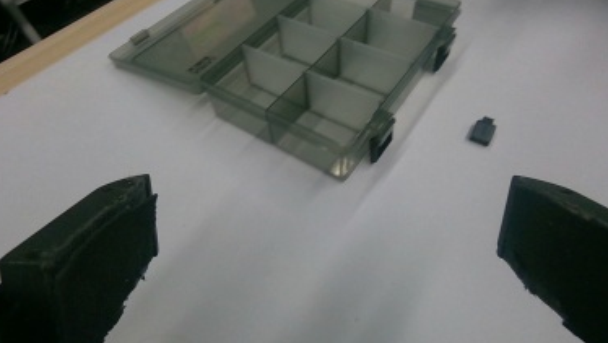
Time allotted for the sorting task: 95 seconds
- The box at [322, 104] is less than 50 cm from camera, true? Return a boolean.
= True
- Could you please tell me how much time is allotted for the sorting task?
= The sorting task is allotted 95 seconds.
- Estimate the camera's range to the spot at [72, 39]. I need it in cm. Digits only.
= 39.4
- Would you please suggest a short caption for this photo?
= Open compartment box on a white surface
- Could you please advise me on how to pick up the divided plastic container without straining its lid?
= Hold it by the sides of its base rather than by the open lid.
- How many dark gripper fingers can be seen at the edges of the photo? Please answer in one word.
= Two
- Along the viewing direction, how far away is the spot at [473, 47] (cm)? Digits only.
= 33.4
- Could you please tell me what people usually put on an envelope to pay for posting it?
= A postage stamp
